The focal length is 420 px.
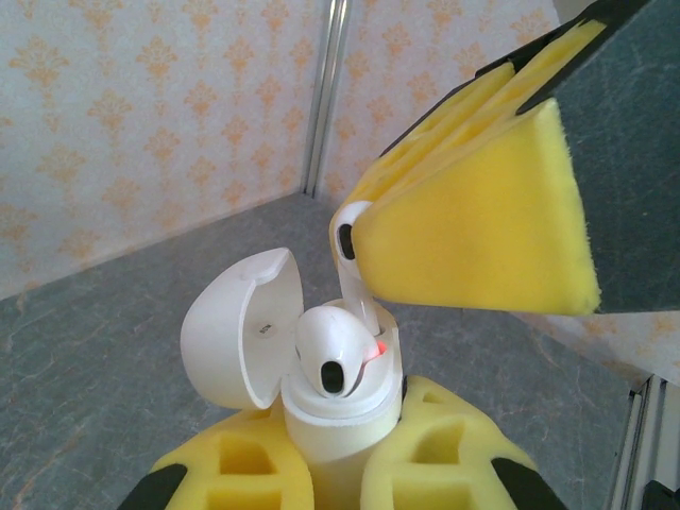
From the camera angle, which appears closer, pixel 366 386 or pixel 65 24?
pixel 366 386

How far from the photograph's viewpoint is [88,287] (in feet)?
1.93

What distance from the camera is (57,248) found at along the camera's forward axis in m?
0.58

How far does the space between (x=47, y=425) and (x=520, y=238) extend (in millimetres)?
517

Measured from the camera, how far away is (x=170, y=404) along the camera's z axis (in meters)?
0.47

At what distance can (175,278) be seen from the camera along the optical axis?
63.5cm

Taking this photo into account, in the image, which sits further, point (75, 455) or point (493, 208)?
point (75, 455)

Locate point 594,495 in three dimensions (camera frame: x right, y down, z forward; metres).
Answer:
(0.296, 0.273, 0.471)

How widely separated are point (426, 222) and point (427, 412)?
0.04m

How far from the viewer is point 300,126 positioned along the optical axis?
0.86m

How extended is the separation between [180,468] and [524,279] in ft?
0.20

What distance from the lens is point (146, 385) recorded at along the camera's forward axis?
482 millimetres

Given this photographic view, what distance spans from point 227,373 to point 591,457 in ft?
1.95

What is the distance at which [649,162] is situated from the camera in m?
0.06

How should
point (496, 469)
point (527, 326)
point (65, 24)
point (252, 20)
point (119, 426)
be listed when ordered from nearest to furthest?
1. point (496, 469)
2. point (119, 426)
3. point (65, 24)
4. point (252, 20)
5. point (527, 326)

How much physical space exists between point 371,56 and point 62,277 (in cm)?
62.8

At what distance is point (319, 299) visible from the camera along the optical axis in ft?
2.15

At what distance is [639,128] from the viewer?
0.205ft

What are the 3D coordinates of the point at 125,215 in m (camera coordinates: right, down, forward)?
(-0.324, -0.063, 0.645)

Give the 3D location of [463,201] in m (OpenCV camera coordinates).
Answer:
(0.020, -0.009, 0.065)

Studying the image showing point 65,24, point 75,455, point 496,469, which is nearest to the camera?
point 496,469

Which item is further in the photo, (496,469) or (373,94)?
(373,94)
